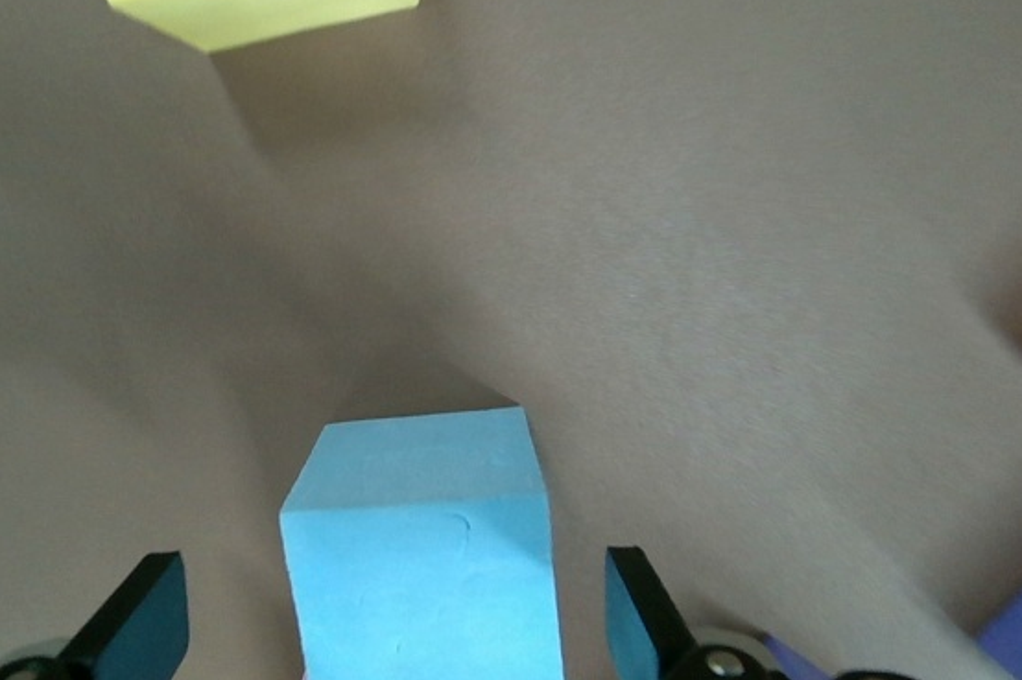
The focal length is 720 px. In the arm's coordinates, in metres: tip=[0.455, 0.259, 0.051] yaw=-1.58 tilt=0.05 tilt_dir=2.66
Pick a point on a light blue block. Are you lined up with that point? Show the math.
Light blue block: at (415, 516)
Spot straight below the gripper: (396, 562)
Gap right in the image: about 0.005 m
Gap up in the image: about 0.012 m
Image right, in the arm's axes = (cos(yaw), sin(yaw)) = (cos(-1.58), sin(-1.58)) = (-0.009, -1.000)
Image up, in the arm's axes = (-sin(yaw), cos(yaw)) = (1.000, -0.009)
Move = gap right * image right + gap up * image up = 0.005 * (-0.009, -1.000) + 0.012 * (1.000, -0.009) = (0.012, -0.005) m
New position = tip + move = (0.455, 0.259) + (0.012, -0.005) = (0.467, 0.254) m
Length of the move = sqrt(0.012^2 + (-0.005)^2) = 0.013 m
Lined up (within 0.02 m)? 0.013 < 0.02, so yes
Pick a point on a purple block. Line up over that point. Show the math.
Purple block: at (1002, 642)
Spot straight below the gripper: (396, 562)
Gap right in the image: about 0.186 m
Gap up in the image: about -0.058 m
Image right, in the arm's axes = (cos(yaw), sin(yaw)) = (cos(-1.58), sin(-1.58)) = (-0.009, -1.000)
Image up, in the arm's axes = (-sin(yaw), cos(yaw)) = (1.000, -0.009)
Move = gap right * image right + gap up * image up = 0.186 * (-0.009, -1.000) + (-0.058) * (1.000, -0.009) = (-0.060, -0.185) m
New position = tip + move = (0.455, 0.259) + (-0.060, -0.185) = (0.395, 0.074) m
Length of the move = sqrt((-0.060)^2 + (-0.185)^2) = 0.194 m
Lined up to begin with (within 0.02 m)? 0.194 >= 0.02, so no
